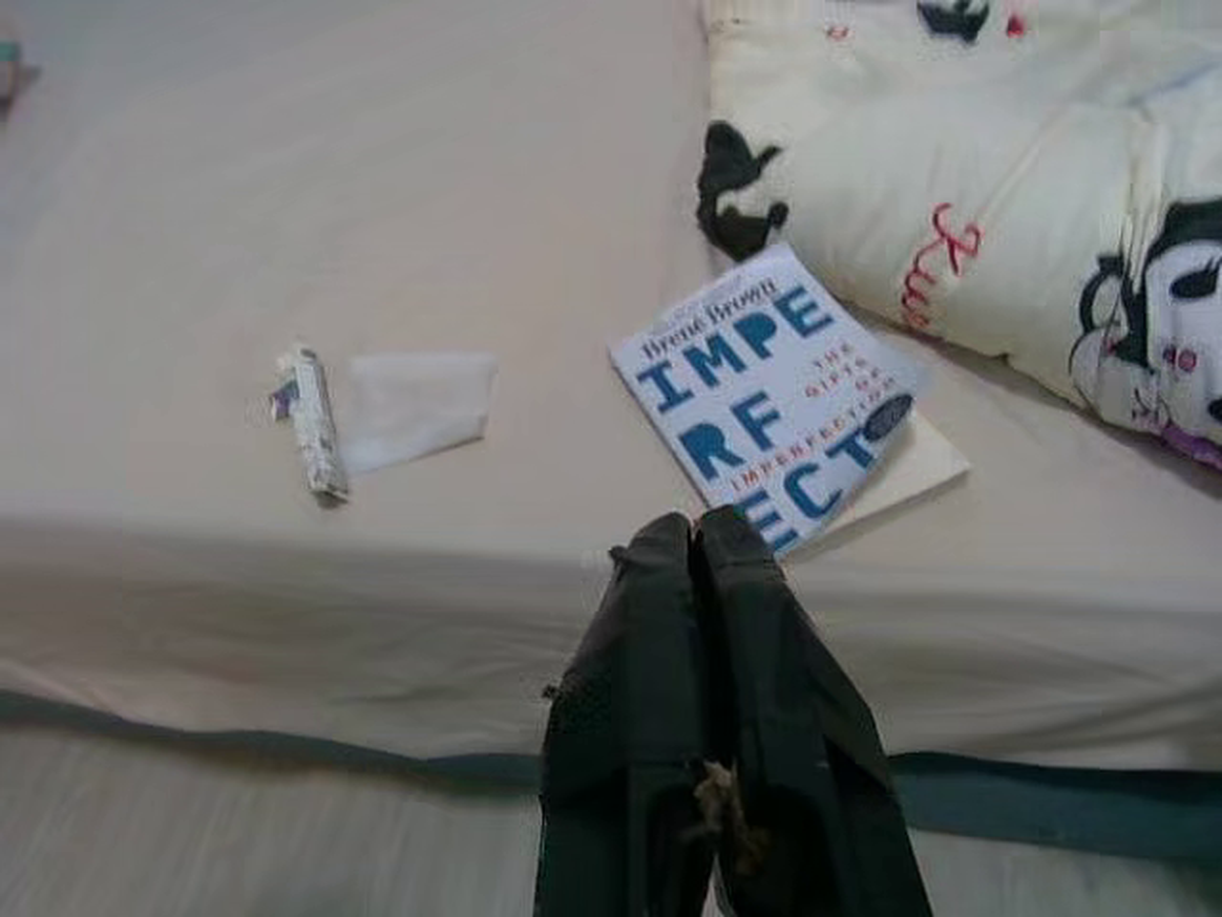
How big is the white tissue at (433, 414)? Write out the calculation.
Real size ≈ 9.8 cm
Edges: (338, 414), (487, 414)
Size in the image = 487 - 338 = 149 px
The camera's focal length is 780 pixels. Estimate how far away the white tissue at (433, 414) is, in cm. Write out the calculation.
Distance = focal length * real size / size in the image = 780 * 9.8 / 149 = 51.3 cm
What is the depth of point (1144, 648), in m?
0.409
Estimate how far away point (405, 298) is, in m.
0.579
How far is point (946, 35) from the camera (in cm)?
70.3
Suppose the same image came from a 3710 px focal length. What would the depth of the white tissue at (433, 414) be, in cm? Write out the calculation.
Distance = focal length * real size / size in the image = 3710 * 9.8 / 149 = 244.0 cm
